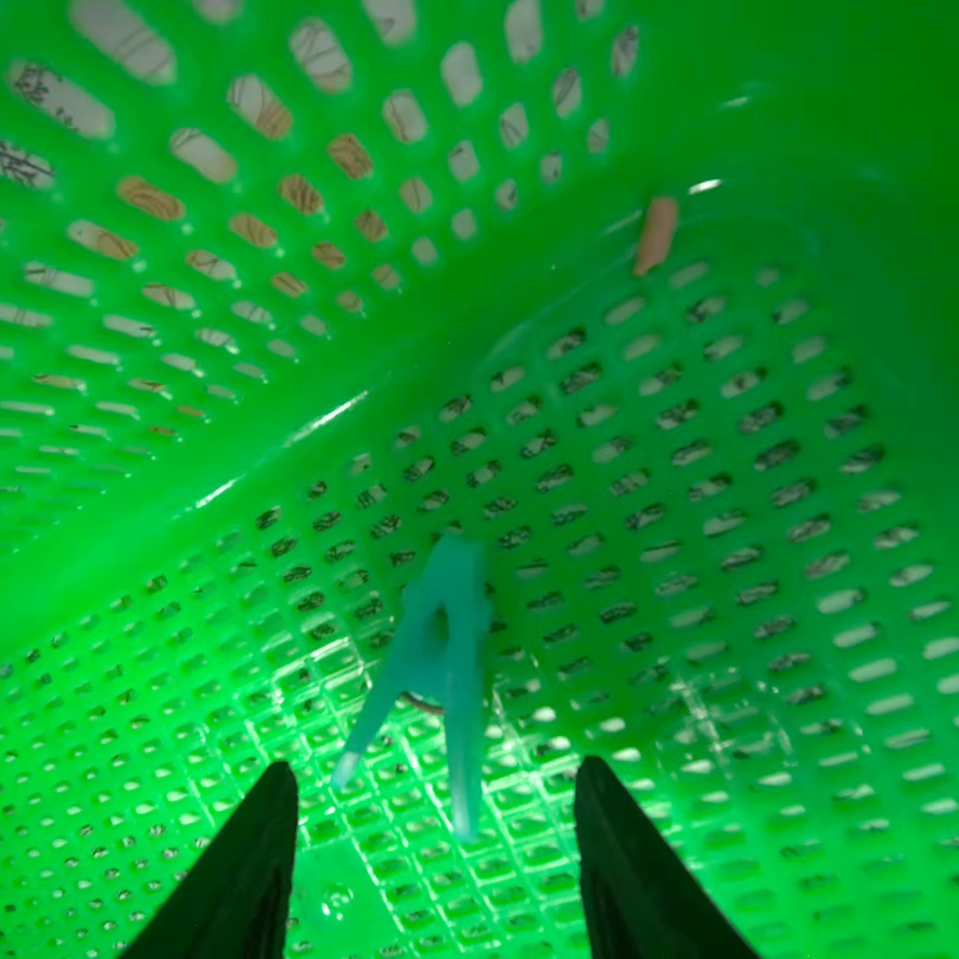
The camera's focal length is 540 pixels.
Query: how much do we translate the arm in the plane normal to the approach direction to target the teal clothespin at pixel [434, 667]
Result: right: 0.1cm; up: 0.4cm
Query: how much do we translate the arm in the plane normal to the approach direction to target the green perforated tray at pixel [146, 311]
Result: left: 4.4cm; up: 7.3cm
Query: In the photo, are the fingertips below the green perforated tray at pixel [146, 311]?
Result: yes
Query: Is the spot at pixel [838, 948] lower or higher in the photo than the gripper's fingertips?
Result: lower
